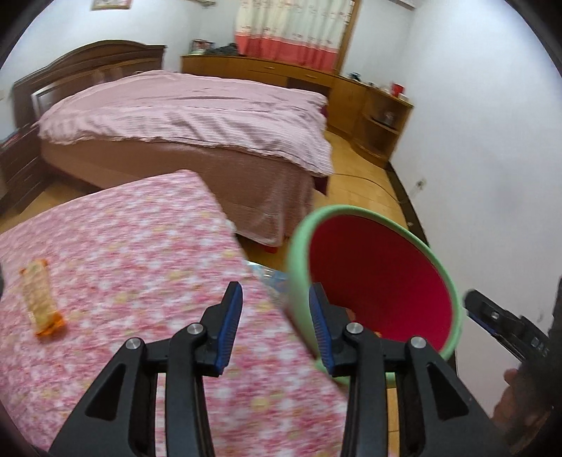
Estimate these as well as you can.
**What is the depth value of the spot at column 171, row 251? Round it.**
8 in.

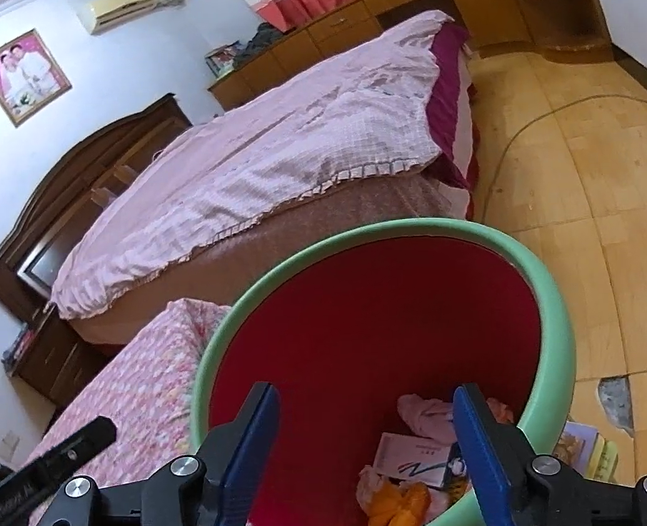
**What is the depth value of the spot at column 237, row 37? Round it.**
127 in.

